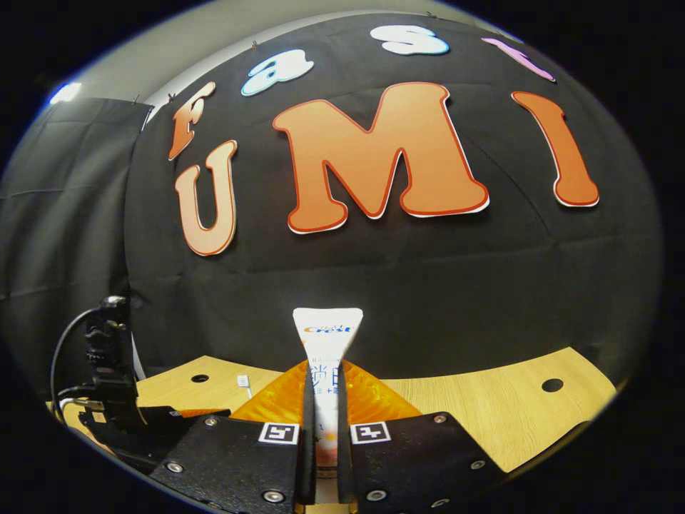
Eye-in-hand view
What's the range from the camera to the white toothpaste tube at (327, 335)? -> 15.5 cm
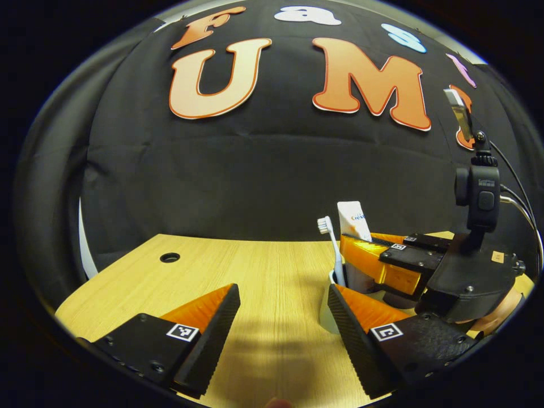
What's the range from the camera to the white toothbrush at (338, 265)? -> 21.3 cm
